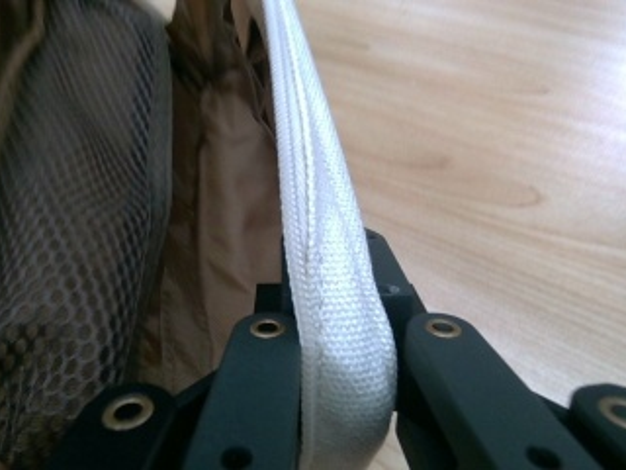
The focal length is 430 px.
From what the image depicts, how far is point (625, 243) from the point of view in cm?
16.9

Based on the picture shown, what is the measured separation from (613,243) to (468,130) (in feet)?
0.257

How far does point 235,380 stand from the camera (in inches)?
2.34

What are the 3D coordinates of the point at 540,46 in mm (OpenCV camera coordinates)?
(121, -100, 230)

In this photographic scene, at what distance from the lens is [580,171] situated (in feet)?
0.617

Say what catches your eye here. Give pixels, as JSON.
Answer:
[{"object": "brown mesh pocket", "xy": [65, 226]}]

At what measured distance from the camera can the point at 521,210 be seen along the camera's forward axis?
0.599 ft

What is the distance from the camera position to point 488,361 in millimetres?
65

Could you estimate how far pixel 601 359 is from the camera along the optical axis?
150 mm

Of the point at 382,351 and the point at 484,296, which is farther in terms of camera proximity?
the point at 484,296

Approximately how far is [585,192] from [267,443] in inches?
7.25

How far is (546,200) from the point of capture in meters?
0.183

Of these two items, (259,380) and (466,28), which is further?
(466,28)

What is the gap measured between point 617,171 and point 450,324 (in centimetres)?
15.8

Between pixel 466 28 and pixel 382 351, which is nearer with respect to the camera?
pixel 382 351

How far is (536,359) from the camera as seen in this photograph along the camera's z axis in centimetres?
15.2

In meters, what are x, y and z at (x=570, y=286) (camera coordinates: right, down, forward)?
(0.097, 0.020, 0.164)

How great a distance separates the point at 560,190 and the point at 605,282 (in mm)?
43
